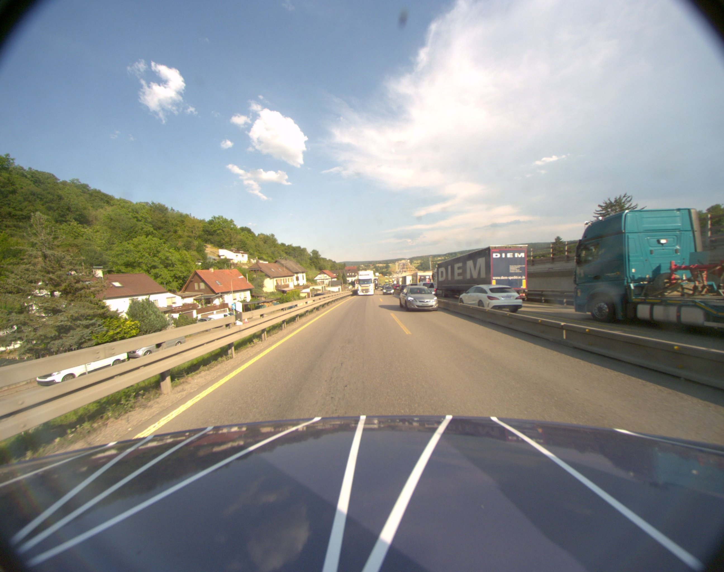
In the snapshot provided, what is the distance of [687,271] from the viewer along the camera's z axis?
7274 mm

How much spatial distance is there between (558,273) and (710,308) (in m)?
18.5

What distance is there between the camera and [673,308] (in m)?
6.92

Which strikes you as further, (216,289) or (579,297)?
(216,289)

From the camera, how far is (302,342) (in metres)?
7.63

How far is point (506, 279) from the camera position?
17354 mm

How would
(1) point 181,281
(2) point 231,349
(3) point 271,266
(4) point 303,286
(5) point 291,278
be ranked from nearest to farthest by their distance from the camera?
1. (2) point 231,349
2. (1) point 181,281
3. (3) point 271,266
4. (5) point 291,278
5. (4) point 303,286

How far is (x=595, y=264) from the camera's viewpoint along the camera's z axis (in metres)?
9.33

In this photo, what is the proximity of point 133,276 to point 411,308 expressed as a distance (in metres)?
42.4

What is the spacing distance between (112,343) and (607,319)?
33872 millimetres

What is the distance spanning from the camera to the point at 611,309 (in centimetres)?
869

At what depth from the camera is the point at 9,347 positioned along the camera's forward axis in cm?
2061

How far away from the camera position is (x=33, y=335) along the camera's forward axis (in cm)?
1898

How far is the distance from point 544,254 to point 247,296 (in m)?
53.3

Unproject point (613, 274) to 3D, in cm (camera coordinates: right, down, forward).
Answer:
(846, -49, 859)

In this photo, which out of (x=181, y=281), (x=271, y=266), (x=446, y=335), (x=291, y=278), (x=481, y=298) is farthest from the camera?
(x=291, y=278)

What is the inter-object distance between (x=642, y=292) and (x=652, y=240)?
1.74 m

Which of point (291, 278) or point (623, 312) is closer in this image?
point (623, 312)

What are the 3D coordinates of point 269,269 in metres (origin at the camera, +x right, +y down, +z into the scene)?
(-24.28, -4.98, 65.37)

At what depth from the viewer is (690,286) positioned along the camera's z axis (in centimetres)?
795

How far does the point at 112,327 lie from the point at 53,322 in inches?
149

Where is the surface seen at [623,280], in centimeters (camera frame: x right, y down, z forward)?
(847, -26, 828)
